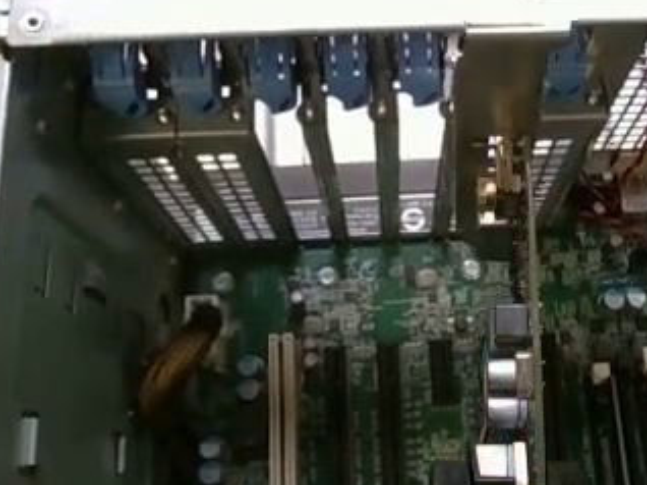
Which is closer to where the photo was taken from, the point at (310, 394) or the point at (283, 125)? Going with the point at (310, 394).
Which has the larger depth value, the point at (357, 406) or the point at (64, 390)? It's the point at (357, 406).
distance from camera to the point at (234, 341) in cm? Somewhere near 32.4 cm.
Between the point at (72, 113) and the point at (64, 390), what's the distance in cm? About 7.5 cm.
Tell me how far into the scene the point at (159, 361) sits, measured from the camera. Use cm. Roughly 25.6 cm.
How much distance lies between the point at (310, 394) and the point at (283, 125), point to point in cm? Around 12.3 cm.
Find the real distance, not the image one, between the point at (357, 406) and the point at (159, 361). Use cm. ~8.8 cm
How far is the point at (72, 113) from where the picture was taken in cm? About 23.2 cm from the camera.
